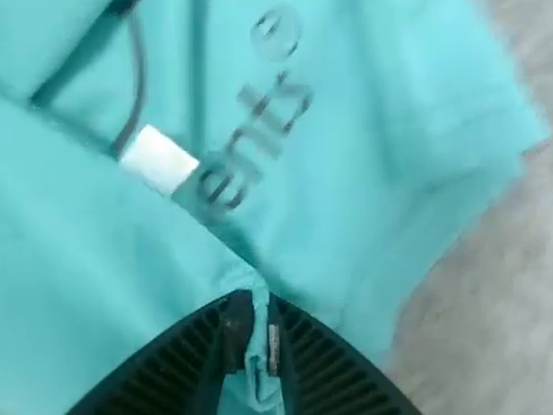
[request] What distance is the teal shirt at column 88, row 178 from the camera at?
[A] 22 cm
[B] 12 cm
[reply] [B] 12 cm
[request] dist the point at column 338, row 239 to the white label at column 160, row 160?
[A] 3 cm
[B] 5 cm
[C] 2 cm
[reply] [B] 5 cm
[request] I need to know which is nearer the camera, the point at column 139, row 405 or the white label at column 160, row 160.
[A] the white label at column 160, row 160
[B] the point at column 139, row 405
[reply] [B] the point at column 139, row 405
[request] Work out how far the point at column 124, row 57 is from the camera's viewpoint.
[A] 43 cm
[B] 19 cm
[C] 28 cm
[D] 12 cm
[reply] [D] 12 cm
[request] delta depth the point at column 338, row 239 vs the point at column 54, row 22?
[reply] 2 cm
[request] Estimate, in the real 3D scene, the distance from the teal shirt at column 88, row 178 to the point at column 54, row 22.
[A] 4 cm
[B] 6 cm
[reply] [A] 4 cm
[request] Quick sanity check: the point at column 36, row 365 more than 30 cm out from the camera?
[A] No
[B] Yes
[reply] [A] No
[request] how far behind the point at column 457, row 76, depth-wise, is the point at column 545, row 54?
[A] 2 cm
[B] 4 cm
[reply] [A] 2 cm
